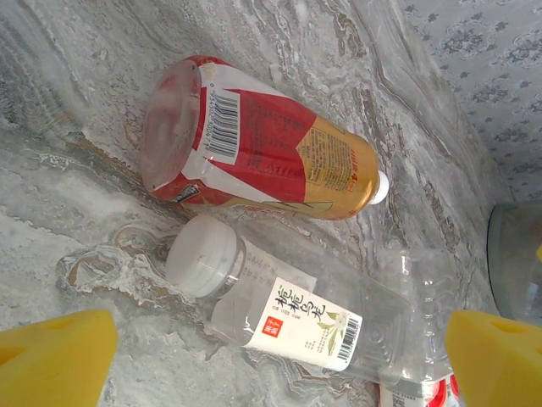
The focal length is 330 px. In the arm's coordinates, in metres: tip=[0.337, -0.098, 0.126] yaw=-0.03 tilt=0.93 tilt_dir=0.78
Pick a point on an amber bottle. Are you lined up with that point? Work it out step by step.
Amber bottle: pixel (254, 153)
Where the gripper would land, going straight down: (135, 298)
Error right in the picture ≈ 0.024 m
Error up in the picture ≈ 0.068 m
Picture right, in the arm's axes = (cos(yaw), sin(yaw)) = (cos(-0.03), sin(-0.03)) = (1.000, -0.030)
Picture up, in the arm's axes = (-sin(yaw), cos(yaw)) = (0.030, 1.000)
Move = error right * picture right + error up * picture up = 0.024 * (1.000, -0.030) + 0.068 * (0.030, 1.000) = (0.026, 0.067) m
Goal = tip + move = (0.337, -0.098) + (0.026, 0.067) = (0.363, -0.031) m
Distance to move = sqrt(0.026^2 + 0.067^2) = 0.072 m
Lined up (within 0.02 m)? 0.072 >= 0.02, so no
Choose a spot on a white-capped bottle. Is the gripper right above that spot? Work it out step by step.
White-capped bottle: pixel (288, 314)
Where the gripper would land, going straight down: (135, 298)
Error right in the picture ≈ 0.064 m
Error up in the picture ≈ -0.009 m
Picture right, in the arm's axes = (cos(yaw), sin(yaw)) = (cos(-0.03), sin(-0.03)) = (1.000, -0.030)
Picture up, in the arm's axes = (-sin(yaw), cos(yaw)) = (0.030, 1.000)
Move = error right * picture right + error up * picture up = 0.064 * (1.000, -0.030) + (-0.009) * (0.030, 1.000) = (0.064, -0.011) m
Goal = tip + move = (0.337, -0.098) + (0.064, -0.011) = (0.401, -0.109) m
Distance to move = sqrt(0.064^2 + (-0.011)^2) = 0.065 m
Lined up (within 0.02 m)? 0.065 >= 0.02, so no
